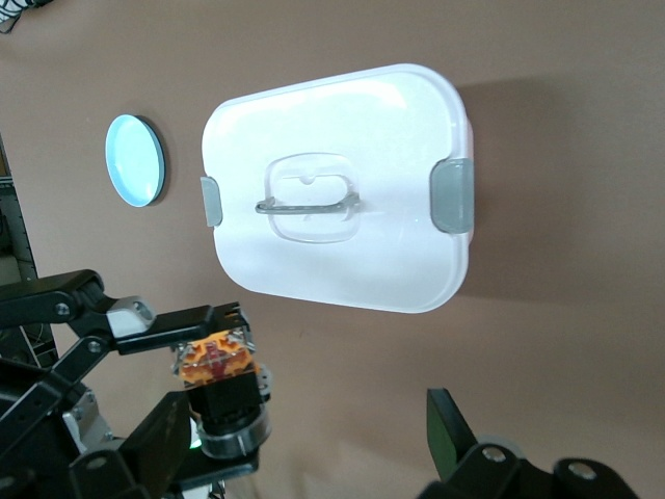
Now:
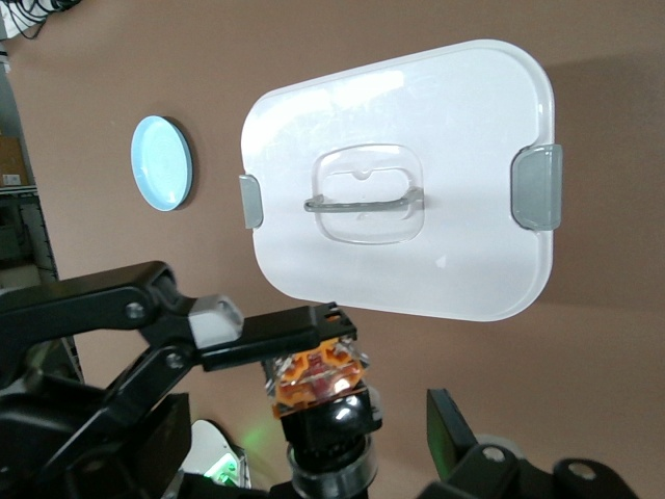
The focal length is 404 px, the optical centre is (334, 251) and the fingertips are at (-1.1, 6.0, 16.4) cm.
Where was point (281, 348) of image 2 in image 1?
[178, 338]
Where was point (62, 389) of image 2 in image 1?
[11, 369]
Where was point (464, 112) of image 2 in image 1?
[391, 127]
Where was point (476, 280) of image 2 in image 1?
[404, 276]
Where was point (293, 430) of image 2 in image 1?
[198, 403]
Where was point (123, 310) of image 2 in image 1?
[53, 308]
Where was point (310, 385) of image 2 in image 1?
[207, 366]
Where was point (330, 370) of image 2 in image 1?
[224, 355]
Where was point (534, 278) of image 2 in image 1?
[451, 275]
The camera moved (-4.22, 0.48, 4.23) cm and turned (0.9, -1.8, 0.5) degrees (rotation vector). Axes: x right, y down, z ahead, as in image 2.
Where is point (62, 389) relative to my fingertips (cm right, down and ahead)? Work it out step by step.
In image 1: (11, 369)
Lens distortion: small, but the parallax is too slight for a reliable depth
Estimated depth ≈ 16.0 cm
Right of the camera ≈ -10.9 cm
Down from the camera ≈ 5.6 cm
Offset = (right, down, depth) - fingertips = (-10.9, 5.6, 16.0) - (-1.1, 6.0, 16.4) = (-9.8, -0.4, -0.4) cm
Is that point where the fingertips would close? no
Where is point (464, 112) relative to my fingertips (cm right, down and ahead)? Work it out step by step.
In image 1: (391, 127)
Lens distortion: small
Without the rotation = (391, 127) rotated by (-0.9, 1.8, -0.5) degrees = (403, 133)
Shift in x = 403 - 464 = -61 px
Pixels from centre = 403 - 334 = 69 px
Depth = (focal length * move right - pixels from centre * move ahead) / shift = (404 * (-4.22) - 69 * 4.23) / (-61) = (-1704.88 - 291.87) / (-61) = -1996.75 / (-61) = 32.7 cm
Right of the camera = (x - centre x) * depth / focal length = (464 - 334) * 32.7 / 404 = 10.5 cm
Down from the camera = (y - centre y) * depth / focal length = (112 - 251) * 32.7 / 404 = -11.3 cm
Offset = (right, down, depth) - fingertips = (10.5, -11.3, 32.7) - (-1.1, 6.0, 16.4) = (11.6, -17.3, 16.3) cm
Is that point where the fingertips would close? no
